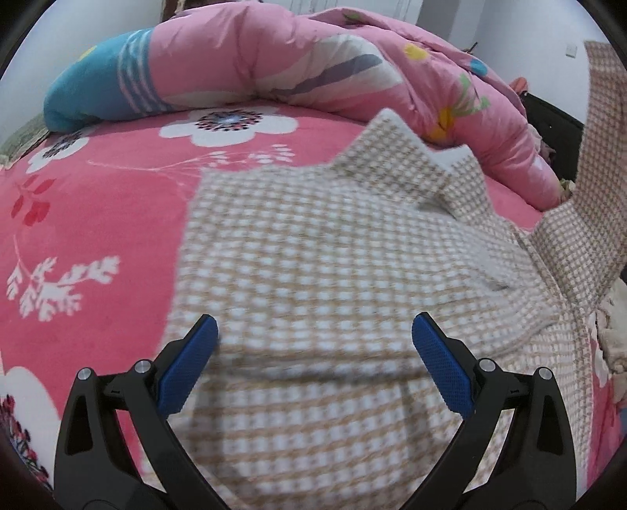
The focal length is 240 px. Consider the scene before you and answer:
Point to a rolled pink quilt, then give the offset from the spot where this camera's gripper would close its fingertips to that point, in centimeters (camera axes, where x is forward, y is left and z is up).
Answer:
[313, 66], offset (25.0, 0.3, 40.3)

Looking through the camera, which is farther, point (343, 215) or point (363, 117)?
point (363, 117)

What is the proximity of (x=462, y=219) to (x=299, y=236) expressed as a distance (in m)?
0.209

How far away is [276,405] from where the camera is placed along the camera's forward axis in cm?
10.6

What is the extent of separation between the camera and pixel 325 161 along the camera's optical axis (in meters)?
0.281

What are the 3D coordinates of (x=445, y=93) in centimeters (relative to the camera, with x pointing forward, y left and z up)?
(40.3, -29.7, 35.5)

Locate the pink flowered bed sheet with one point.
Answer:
(98, 204)

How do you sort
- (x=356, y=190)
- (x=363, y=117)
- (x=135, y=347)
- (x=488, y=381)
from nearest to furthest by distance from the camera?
1. (x=488, y=381)
2. (x=135, y=347)
3. (x=356, y=190)
4. (x=363, y=117)

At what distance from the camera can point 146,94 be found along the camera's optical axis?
315 mm

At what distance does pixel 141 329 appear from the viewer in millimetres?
123

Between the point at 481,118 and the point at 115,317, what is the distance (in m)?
0.711

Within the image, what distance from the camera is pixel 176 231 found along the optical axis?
0.589ft

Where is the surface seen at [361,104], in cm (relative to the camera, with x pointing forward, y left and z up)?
(44.0, -9.8, 31.1)

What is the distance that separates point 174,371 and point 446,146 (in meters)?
0.649

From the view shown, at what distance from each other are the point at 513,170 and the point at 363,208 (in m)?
0.573

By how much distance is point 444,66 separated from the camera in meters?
0.378

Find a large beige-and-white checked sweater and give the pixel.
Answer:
(321, 274)

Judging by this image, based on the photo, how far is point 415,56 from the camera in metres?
0.379

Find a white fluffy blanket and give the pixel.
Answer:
(615, 325)

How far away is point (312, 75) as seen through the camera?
1.306 feet

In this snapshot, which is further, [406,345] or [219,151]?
[219,151]
